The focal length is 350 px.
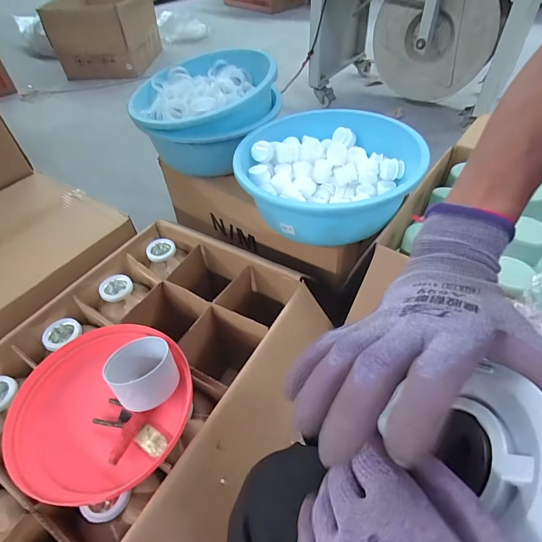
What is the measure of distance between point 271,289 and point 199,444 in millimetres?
316

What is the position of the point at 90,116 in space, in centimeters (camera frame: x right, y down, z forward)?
(-84.1, -72.1, 164.6)

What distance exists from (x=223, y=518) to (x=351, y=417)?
16.34 inches

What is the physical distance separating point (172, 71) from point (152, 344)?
0.74 metres

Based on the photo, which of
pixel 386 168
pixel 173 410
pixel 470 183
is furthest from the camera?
pixel 386 168

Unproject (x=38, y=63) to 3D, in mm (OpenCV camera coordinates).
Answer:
(-1324, -1184, 2009)

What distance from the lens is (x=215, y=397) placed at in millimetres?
552

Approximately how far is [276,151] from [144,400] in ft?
1.80

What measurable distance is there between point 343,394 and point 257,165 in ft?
2.06

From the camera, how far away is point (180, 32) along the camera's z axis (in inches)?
94.35

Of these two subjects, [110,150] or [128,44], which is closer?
[110,150]

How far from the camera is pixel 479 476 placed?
17.0cm

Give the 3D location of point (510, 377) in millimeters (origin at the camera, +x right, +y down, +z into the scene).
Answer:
(130, 58, 191)

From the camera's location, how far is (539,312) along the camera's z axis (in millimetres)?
485

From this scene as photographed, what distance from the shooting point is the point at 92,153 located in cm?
159.5

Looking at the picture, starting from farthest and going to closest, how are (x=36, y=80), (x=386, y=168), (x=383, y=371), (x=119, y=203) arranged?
(x=36, y=80)
(x=119, y=203)
(x=386, y=168)
(x=383, y=371)

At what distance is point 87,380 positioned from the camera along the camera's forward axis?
50.2 centimetres

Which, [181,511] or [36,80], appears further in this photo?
[36,80]

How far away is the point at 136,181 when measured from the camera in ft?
4.08

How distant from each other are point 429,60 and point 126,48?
5.126 ft

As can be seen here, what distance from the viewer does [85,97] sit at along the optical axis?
5.527ft

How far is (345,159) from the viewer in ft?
2.49

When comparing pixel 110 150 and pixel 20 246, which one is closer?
pixel 20 246
